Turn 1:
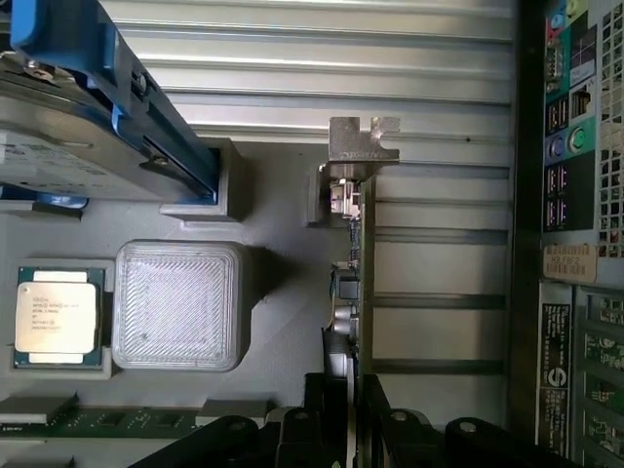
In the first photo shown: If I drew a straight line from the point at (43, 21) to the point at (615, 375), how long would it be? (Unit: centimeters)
25.8 cm.
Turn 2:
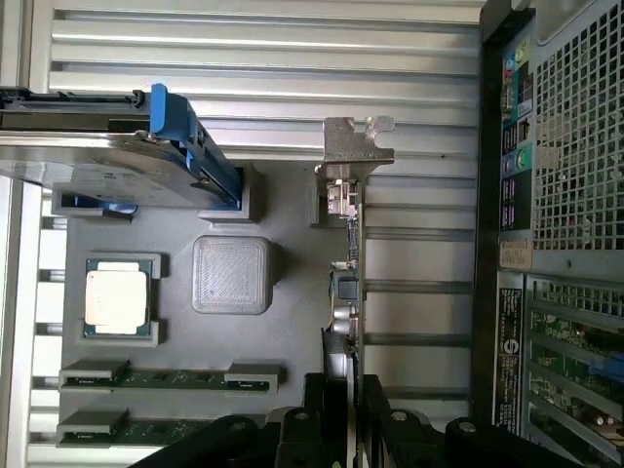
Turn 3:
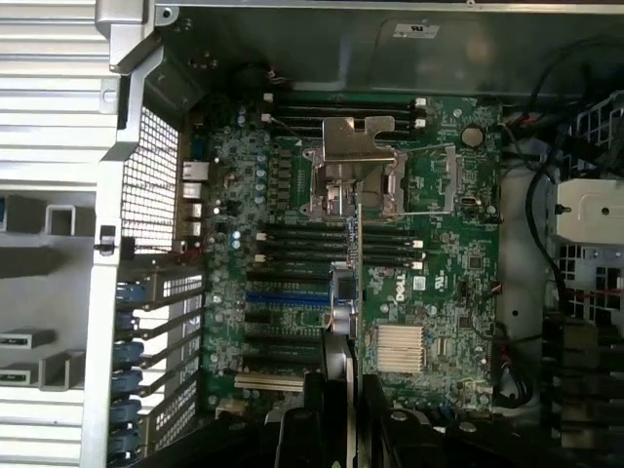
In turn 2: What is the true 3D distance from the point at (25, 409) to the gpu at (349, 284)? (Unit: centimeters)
28.7 cm.
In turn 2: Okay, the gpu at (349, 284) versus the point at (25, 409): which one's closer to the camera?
The gpu at (349, 284).
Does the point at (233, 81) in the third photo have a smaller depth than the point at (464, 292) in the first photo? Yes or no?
No.
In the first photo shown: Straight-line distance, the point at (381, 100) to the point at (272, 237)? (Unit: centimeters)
10.7 cm.
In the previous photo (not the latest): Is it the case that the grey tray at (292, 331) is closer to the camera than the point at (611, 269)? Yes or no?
No.
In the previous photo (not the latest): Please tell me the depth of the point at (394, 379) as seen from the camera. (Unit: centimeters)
28.1 cm.
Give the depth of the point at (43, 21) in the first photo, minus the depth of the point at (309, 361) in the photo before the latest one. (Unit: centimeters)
-21.3 cm.
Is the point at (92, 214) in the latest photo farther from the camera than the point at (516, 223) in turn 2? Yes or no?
Yes.
